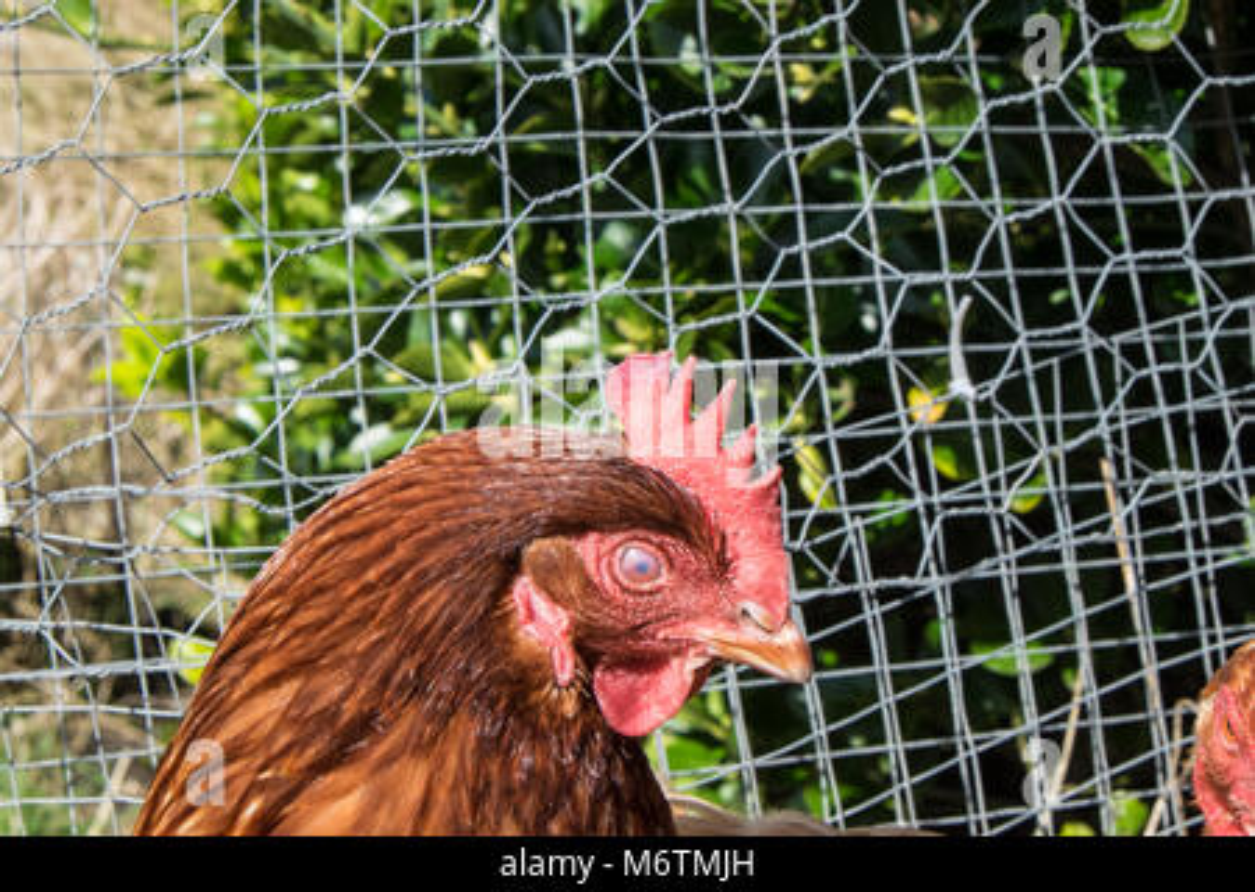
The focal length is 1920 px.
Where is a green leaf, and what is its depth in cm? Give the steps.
Position in the image: (1010, 659)
Opposite edges: (971, 653), (1052, 662)
Size in the image = √((1052 - 971)² + (662 - 653)²) = 81 px
Real size ≈ 3.2 cm
Depth = focal length × real size / size in the image = 1920 × 3.2 / 81 = 75.9 cm
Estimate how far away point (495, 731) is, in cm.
44.4
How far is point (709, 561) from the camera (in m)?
0.46
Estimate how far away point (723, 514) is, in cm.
46.7
